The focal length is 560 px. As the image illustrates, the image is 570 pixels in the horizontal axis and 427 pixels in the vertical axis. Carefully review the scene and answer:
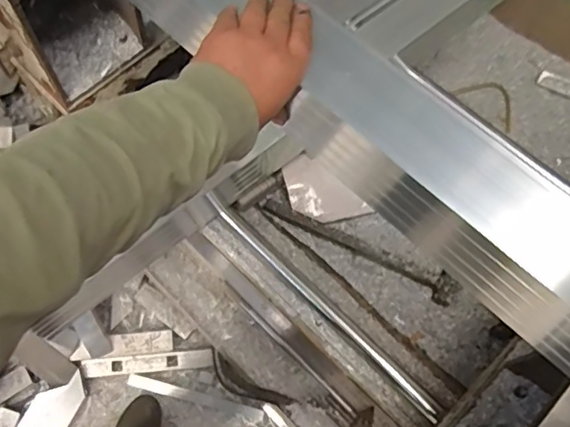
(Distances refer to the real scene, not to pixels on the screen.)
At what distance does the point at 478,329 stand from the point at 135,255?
603mm

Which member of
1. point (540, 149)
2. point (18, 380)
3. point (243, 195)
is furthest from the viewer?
point (540, 149)

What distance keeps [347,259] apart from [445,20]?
0.469 m

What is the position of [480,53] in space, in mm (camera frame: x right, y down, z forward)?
(598, -492, 1762)

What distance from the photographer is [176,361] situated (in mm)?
1369

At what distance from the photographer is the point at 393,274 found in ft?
3.372

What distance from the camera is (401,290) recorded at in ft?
3.334

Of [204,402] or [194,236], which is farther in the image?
[204,402]

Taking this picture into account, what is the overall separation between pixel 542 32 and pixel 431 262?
3.608 ft

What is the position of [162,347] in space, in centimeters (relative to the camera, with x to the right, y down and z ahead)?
(-30.0, 32.7, 135.5)

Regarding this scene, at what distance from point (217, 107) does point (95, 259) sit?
6.17 inches

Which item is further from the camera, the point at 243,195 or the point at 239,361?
the point at 239,361

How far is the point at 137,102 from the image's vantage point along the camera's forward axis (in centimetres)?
38.8

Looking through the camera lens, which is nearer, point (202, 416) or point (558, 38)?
point (202, 416)

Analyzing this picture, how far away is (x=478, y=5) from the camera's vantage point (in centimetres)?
107.7

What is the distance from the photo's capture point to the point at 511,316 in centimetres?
101.3

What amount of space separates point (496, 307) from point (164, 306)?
778 millimetres

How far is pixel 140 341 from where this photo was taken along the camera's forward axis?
4.416ft

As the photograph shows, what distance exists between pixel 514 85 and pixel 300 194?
0.937 meters

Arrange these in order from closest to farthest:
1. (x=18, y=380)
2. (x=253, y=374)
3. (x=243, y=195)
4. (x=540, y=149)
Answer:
(x=243, y=195)
(x=253, y=374)
(x=18, y=380)
(x=540, y=149)

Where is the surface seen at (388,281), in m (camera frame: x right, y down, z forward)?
(0.185, 0.122, 1.020)

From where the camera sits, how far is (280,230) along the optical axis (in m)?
1.017

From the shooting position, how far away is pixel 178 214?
2.794 feet
